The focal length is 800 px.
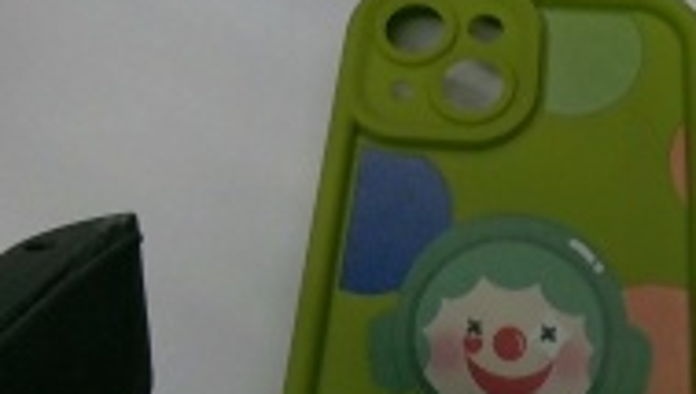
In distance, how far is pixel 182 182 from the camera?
17.5 cm

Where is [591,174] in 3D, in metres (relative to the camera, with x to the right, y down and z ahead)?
(0.046, -0.004, 0.147)

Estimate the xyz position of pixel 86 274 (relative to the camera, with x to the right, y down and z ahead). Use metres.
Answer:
(-0.025, 0.007, 0.081)

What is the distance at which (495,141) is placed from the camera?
0.152 meters

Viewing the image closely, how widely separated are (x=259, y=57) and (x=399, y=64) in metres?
0.037

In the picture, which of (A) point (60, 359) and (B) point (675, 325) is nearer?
(A) point (60, 359)

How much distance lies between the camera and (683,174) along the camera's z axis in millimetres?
144

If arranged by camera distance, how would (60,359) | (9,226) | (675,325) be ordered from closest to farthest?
(60,359) < (675,325) < (9,226)

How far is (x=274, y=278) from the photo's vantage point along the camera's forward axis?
0.533ft

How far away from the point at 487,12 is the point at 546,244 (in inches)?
2.07

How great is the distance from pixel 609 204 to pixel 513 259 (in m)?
0.021

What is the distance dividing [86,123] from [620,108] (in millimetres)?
115

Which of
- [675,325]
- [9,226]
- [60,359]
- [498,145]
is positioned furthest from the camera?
[9,226]

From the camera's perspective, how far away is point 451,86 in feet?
0.523

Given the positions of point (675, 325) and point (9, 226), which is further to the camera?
point (9, 226)

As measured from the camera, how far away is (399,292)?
14.5 centimetres

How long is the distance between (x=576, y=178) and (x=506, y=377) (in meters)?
0.040

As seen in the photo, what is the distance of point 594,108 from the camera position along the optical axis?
0.501 ft

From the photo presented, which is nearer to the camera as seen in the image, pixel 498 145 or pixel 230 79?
pixel 498 145

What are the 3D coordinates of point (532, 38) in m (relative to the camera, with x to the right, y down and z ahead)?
(0.038, -0.032, 0.159)

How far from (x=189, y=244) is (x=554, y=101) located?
0.079m

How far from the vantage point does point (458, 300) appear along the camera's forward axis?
142 mm

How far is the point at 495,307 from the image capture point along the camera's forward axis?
140 mm
